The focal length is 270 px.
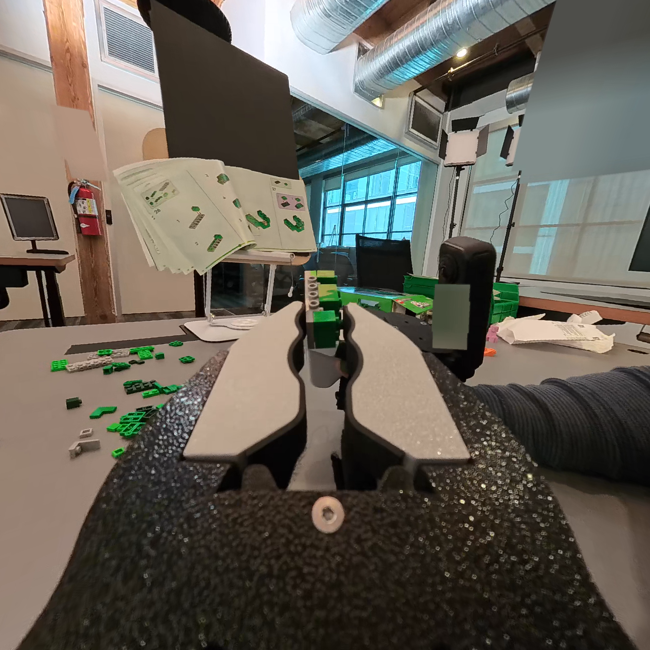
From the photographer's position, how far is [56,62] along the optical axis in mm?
1694

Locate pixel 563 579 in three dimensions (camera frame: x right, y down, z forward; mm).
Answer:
(40, 42, 45)

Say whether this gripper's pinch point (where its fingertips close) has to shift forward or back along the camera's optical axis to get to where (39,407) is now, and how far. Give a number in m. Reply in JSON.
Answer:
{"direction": "forward", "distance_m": 0.128}

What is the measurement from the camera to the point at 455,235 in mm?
4312

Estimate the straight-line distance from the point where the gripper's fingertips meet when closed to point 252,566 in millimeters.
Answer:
112

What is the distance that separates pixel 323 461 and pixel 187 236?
1.399 ft

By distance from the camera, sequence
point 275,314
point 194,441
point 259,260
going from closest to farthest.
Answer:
1. point 194,441
2. point 275,314
3. point 259,260

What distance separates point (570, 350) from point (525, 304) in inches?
10.78

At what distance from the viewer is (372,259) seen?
171.7 centimetres

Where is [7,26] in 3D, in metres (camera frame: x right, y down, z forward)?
(-2.678, -2.515, 2.301)

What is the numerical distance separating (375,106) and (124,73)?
8.790 feet

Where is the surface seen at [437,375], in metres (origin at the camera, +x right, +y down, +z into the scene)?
(0.035, 0.016, 0.086)

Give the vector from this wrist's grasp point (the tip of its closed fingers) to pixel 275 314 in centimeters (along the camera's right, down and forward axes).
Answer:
(-2.1, 0.5, -2.9)

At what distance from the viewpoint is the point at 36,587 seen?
132 millimetres

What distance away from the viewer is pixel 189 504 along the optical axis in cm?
5.4

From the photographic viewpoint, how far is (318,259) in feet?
14.000

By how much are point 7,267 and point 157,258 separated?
4.487ft

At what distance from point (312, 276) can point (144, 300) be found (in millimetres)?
4009

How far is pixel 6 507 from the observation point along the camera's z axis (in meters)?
0.170

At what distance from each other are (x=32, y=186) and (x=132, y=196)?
3472 mm

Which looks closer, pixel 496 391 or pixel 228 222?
pixel 496 391

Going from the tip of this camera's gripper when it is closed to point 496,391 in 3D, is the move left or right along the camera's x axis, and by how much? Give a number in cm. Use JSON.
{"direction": "right", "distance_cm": 16.0}

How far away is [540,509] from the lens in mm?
54

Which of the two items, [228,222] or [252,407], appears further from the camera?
[228,222]

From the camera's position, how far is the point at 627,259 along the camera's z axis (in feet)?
10.010

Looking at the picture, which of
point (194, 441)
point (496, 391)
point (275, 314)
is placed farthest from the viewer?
point (496, 391)

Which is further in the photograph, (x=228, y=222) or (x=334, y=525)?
(x=228, y=222)
